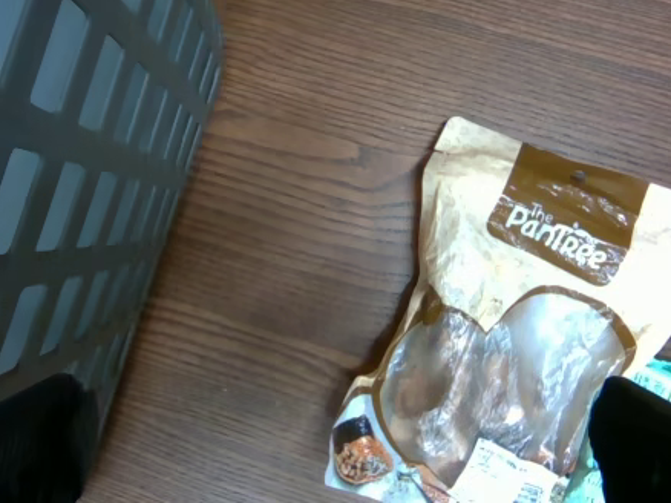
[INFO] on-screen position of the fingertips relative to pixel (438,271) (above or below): Below.
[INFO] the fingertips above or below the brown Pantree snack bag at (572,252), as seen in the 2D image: Below.
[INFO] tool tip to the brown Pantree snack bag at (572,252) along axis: 6 inches.
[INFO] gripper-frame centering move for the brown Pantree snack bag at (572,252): 5 inches to the right, 2 inches down.
